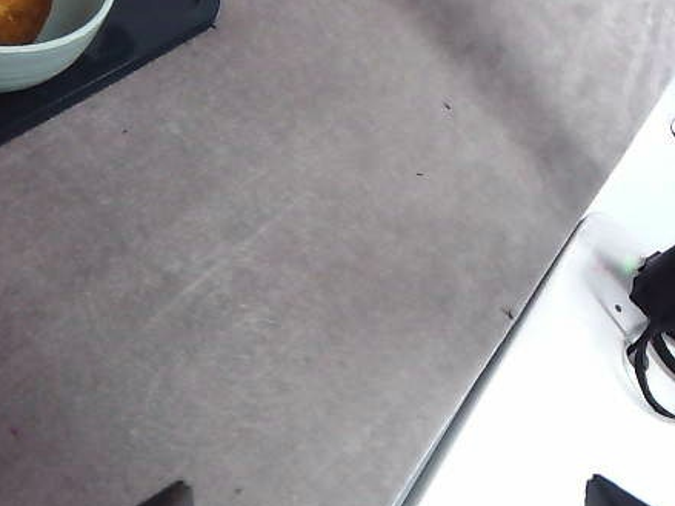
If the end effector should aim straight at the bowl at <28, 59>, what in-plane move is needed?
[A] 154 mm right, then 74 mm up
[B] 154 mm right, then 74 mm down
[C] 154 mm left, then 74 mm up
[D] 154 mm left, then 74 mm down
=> C
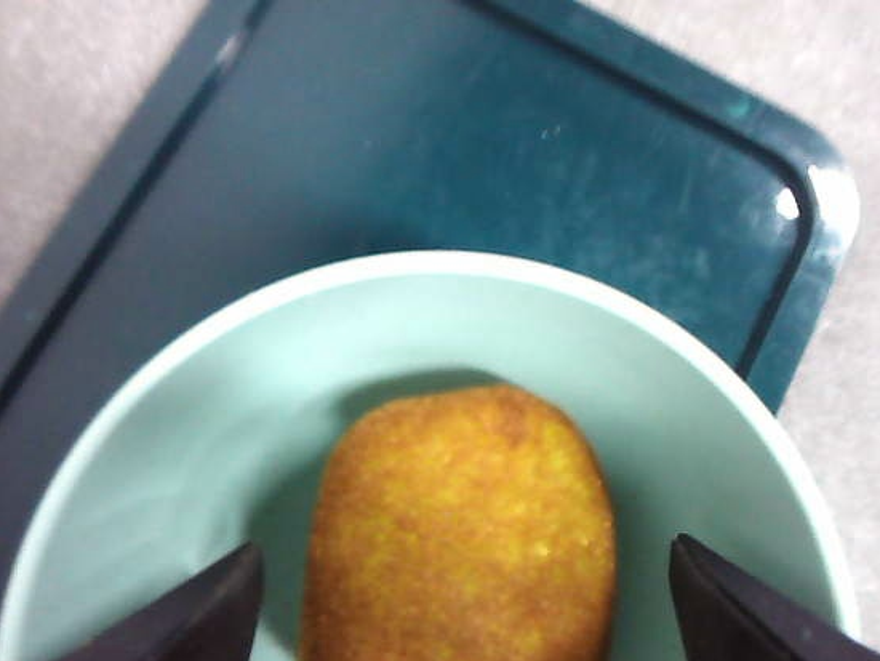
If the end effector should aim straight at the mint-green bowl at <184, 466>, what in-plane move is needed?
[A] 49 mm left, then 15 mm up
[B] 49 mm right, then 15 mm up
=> A
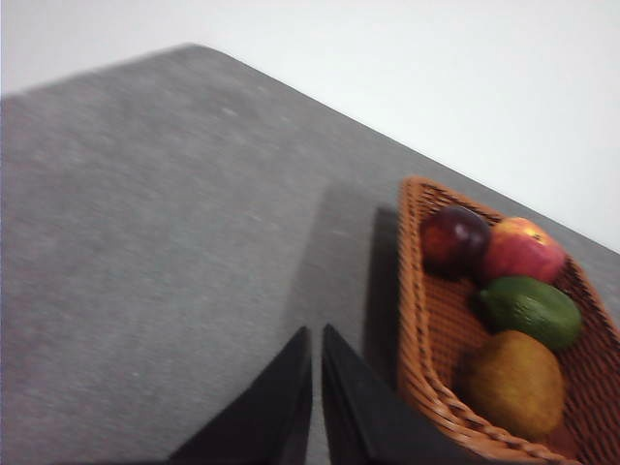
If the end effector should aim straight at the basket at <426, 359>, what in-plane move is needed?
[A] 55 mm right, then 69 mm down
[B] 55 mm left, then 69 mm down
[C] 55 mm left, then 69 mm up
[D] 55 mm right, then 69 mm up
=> A
